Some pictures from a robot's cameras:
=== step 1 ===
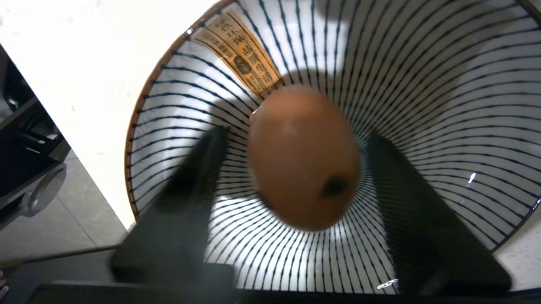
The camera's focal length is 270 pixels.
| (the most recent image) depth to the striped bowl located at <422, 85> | 116mm |
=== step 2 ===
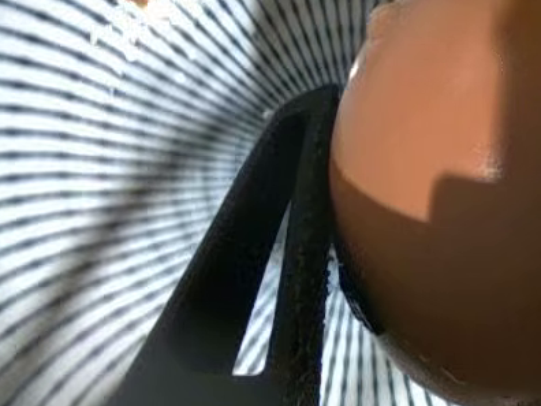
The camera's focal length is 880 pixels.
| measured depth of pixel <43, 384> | 176mm |
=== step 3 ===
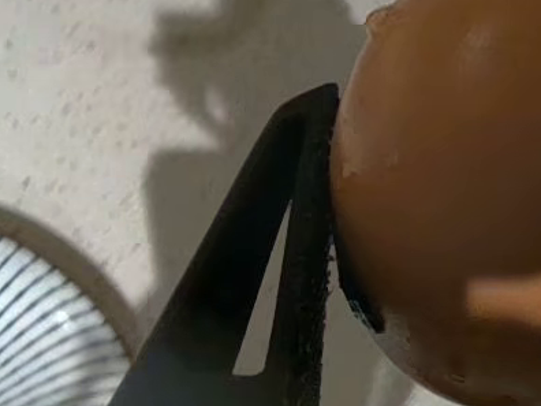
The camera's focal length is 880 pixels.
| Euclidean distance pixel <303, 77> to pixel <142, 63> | 56mm |
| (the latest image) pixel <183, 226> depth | 298mm |
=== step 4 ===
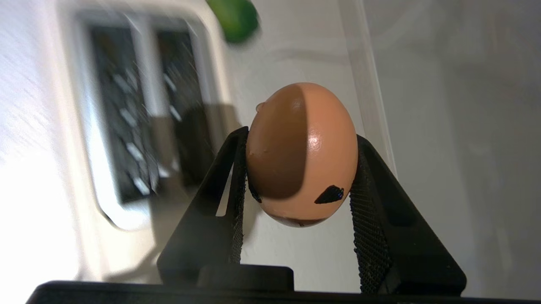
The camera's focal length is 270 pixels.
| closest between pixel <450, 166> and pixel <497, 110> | pixel <497, 110> |
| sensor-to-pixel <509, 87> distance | 371mm |
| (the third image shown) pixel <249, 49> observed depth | 311mm |
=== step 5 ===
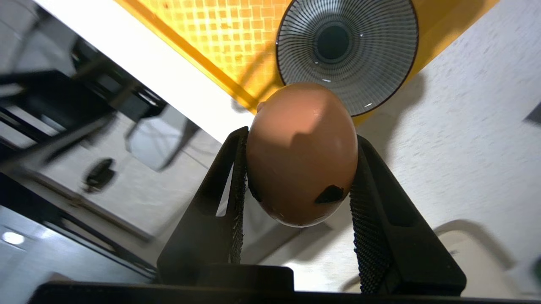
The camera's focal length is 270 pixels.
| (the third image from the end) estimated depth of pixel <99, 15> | 302mm |
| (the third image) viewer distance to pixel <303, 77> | 315mm |
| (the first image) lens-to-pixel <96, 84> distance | 117mm |
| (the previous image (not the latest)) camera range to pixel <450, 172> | 450mm |
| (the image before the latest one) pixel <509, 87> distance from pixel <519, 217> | 187mm |
